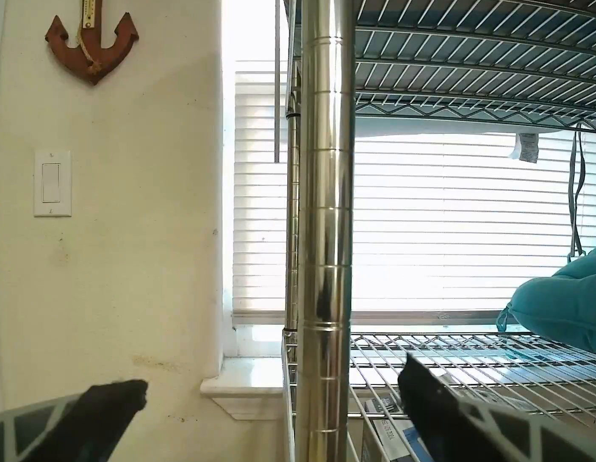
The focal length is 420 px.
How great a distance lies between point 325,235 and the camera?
17.5 cm

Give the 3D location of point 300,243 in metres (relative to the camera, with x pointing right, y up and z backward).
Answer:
(0.002, -0.005, -0.182)

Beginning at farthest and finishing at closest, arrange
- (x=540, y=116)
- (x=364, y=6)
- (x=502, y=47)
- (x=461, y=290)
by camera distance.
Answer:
1. (x=461, y=290)
2. (x=540, y=116)
3. (x=502, y=47)
4. (x=364, y=6)

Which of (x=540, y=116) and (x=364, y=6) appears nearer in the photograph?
(x=364, y=6)

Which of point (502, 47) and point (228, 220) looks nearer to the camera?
point (502, 47)

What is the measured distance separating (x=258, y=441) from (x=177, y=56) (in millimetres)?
672

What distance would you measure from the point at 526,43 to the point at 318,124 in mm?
372

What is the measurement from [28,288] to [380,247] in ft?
2.11

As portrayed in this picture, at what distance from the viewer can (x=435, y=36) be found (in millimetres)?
428

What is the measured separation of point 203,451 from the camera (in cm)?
66.5

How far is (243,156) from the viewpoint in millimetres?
754

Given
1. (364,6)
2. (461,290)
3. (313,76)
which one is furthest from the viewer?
(461,290)

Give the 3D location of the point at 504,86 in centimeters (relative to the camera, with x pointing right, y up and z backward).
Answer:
(27.5, 19.5, -55.1)

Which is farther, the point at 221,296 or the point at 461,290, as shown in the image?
the point at 461,290

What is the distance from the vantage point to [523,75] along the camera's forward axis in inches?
19.96

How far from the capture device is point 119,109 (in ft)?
2.24

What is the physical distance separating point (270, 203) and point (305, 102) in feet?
1.88

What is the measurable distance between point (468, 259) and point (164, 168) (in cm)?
57.9

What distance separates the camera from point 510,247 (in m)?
0.79

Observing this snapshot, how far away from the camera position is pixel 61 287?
66.7cm

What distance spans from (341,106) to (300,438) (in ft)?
0.48

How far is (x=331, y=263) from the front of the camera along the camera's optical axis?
0.17 meters

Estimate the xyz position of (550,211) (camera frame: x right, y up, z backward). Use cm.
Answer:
(49.1, 4.5, -79.1)
